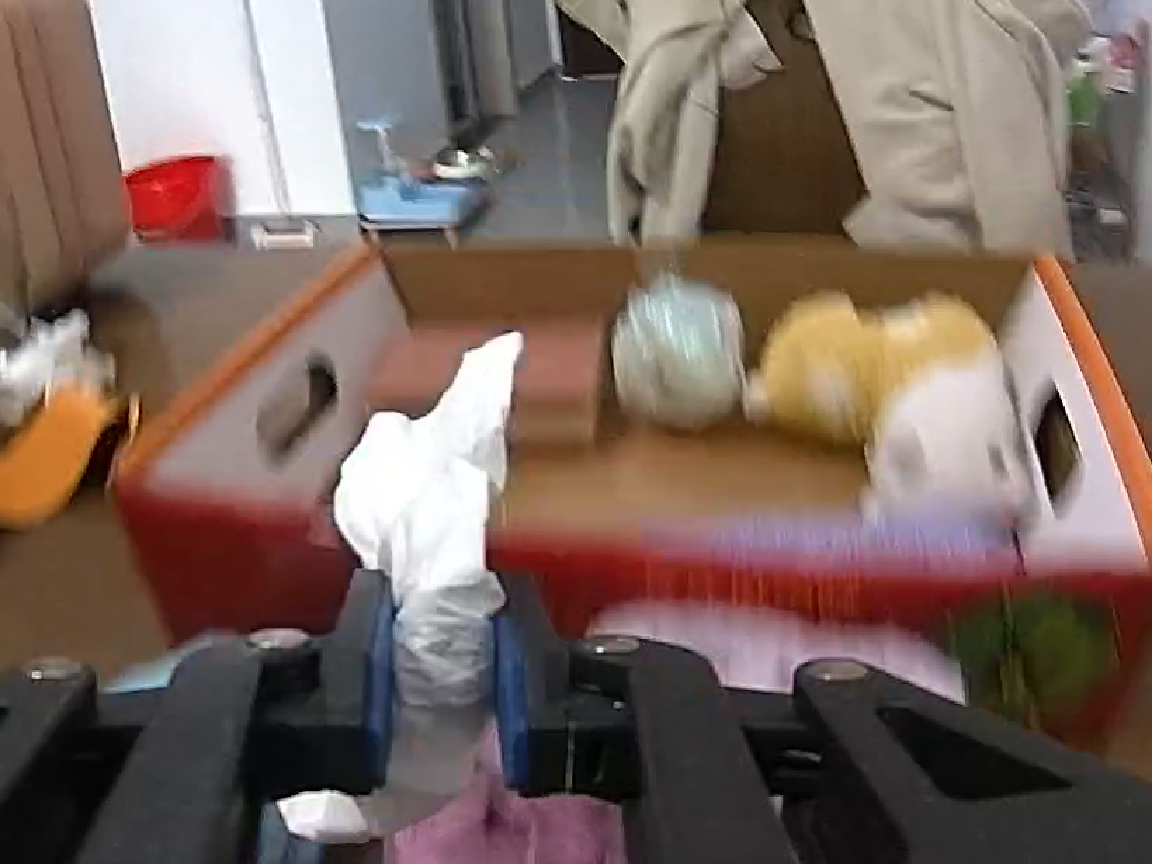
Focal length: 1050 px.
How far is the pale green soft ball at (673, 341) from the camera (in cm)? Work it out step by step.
Physical size: about 5.7 cm
Edges: (610, 341), (745, 341)
Size in the image = 745 - 610 = 135 px
Depth = focal length * physical size / size in the image = 1050 * 5.7 / 135 = 44.3 cm
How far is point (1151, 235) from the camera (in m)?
1.589
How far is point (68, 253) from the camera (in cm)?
66.7
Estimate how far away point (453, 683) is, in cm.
12.6
